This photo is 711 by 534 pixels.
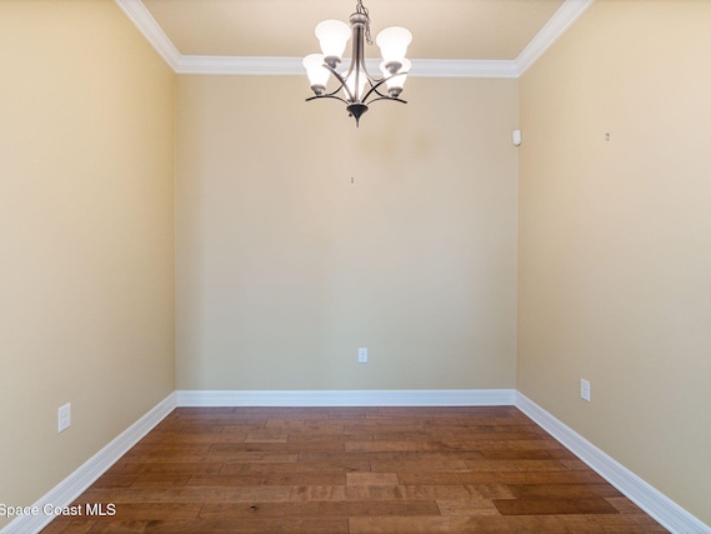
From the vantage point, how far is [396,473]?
6.84ft

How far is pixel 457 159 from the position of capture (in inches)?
121

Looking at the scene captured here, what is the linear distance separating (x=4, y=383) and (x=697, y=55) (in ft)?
10.7

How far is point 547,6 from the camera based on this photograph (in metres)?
2.35

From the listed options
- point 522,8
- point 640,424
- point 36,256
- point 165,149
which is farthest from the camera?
point 165,149

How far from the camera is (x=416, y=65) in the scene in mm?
2981

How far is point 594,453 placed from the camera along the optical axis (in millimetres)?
2165

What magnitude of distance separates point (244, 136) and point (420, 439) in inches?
108

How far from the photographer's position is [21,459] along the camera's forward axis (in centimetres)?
150

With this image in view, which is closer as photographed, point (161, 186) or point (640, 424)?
point (640, 424)

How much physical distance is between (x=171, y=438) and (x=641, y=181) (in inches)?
129

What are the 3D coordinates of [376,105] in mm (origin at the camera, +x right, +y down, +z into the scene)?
(175, -1373, 3008)

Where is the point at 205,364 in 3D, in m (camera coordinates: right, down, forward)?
(-1.29, 0.83, 2.97)

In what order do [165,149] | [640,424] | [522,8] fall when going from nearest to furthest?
[640,424] → [522,8] → [165,149]

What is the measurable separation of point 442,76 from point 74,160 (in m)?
2.74

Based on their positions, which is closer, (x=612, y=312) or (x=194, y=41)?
(x=612, y=312)

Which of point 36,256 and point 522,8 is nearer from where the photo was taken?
point 36,256

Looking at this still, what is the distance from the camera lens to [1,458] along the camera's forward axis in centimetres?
141

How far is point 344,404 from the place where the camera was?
3.03 m

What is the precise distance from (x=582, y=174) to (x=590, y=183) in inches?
3.8

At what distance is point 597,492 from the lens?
1.95m

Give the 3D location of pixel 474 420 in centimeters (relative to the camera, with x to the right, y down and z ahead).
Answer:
(93, 121, 280)

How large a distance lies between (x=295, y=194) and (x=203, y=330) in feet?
4.61
